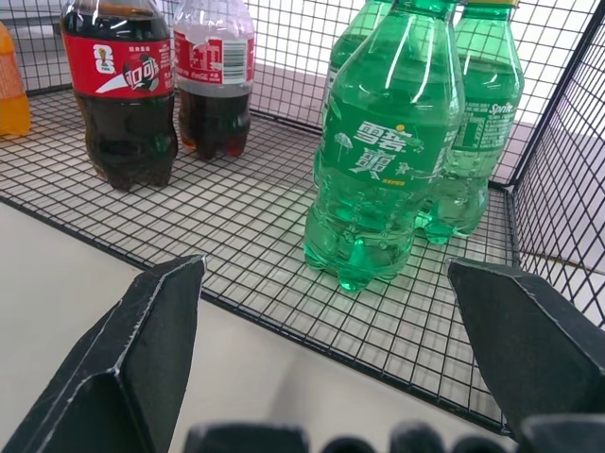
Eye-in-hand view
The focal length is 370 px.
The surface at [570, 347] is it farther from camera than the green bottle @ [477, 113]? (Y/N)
N.
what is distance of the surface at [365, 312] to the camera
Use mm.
209 millimeters.
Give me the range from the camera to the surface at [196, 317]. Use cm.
9.5 centimeters.
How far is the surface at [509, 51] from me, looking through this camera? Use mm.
223 millimeters.
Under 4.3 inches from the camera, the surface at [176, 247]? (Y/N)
N.
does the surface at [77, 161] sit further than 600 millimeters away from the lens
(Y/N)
N.
